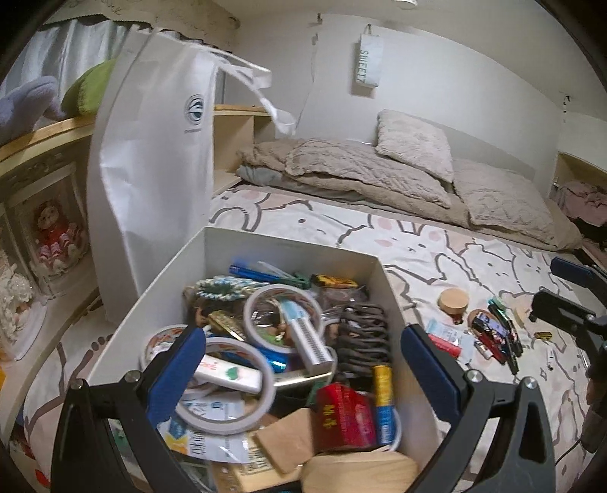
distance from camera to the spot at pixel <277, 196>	0.75m
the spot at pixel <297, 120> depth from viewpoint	1.11m
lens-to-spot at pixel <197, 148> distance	0.28m
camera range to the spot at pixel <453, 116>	0.89m
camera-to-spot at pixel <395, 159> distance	0.87m
